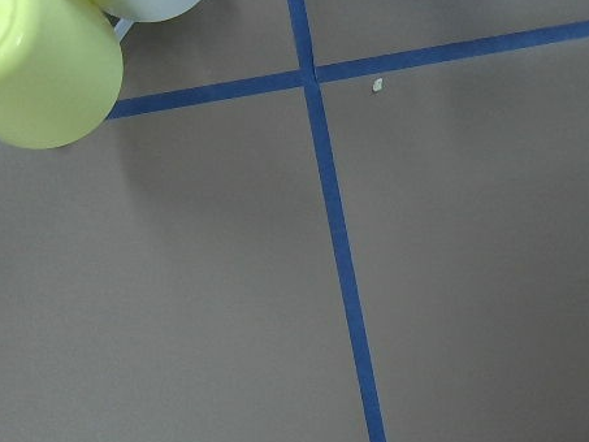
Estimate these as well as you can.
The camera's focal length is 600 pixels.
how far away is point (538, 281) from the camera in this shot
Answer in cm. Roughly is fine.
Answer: Approx. 36 cm
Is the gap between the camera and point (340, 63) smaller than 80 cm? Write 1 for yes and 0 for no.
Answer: 1
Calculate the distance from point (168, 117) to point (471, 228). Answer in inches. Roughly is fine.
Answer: Approx. 7 in
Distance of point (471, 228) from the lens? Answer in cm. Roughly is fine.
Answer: Approx. 36 cm
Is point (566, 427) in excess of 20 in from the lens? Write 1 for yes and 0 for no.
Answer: 0
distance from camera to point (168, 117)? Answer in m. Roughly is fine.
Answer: Approx. 0.36 m
